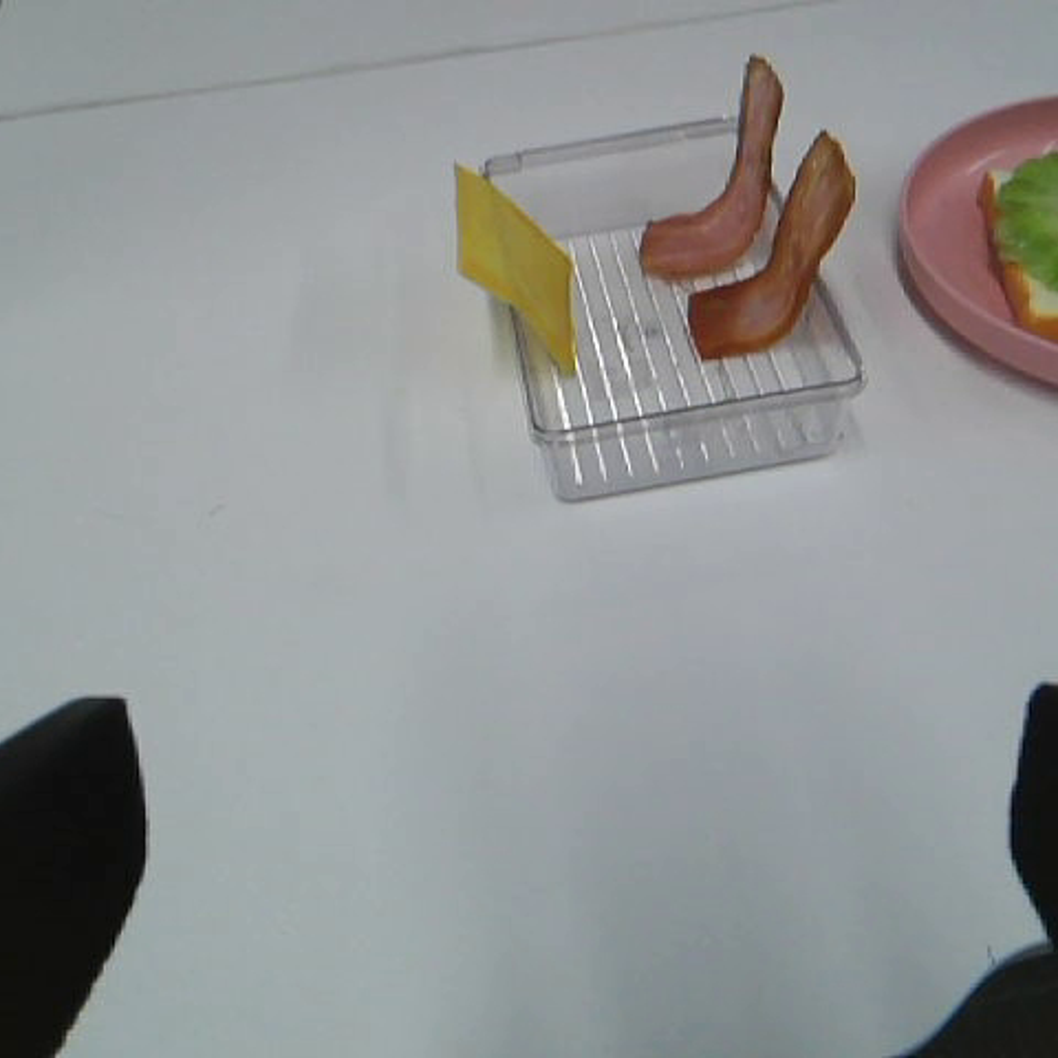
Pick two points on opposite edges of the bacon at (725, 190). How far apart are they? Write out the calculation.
True span ≈ 9.5 cm
Endpoints: (671, 279), (781, 99)
Span in the image = sqrt((781 - 671)^2 + (279 - 99)^2) = 211 px
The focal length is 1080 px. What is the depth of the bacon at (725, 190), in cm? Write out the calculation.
Distance from the camera = focal length * true span / span in the image = 1080 * 9.5 / 211 = 48.6 cm
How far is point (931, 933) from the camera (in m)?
0.337
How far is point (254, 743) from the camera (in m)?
0.393
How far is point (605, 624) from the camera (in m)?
0.414
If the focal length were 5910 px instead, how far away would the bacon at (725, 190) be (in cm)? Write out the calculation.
Distance from the camera = focal length * true span / span in the image = 5910 * 9.5 / 211 = 266.1 cm
